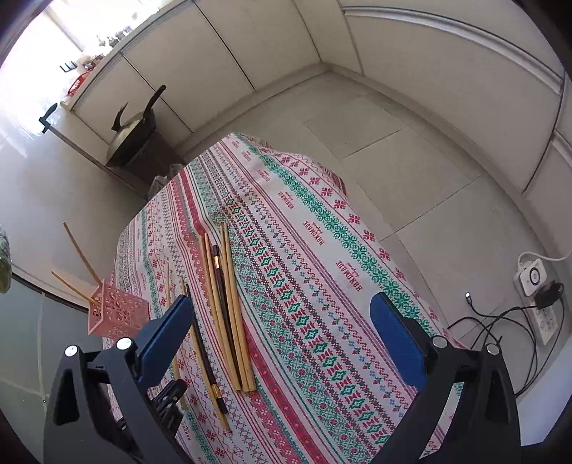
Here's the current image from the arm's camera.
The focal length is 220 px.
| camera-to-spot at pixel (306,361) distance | 199 millimeters |
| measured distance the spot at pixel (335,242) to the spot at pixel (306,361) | 136 millimeters |
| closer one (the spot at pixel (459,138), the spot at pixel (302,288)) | the spot at pixel (302,288) |
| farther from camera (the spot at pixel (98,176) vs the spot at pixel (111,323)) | the spot at pixel (98,176) |
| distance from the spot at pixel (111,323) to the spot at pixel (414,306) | 397 millimeters |
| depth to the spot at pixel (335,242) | 245 millimeters |
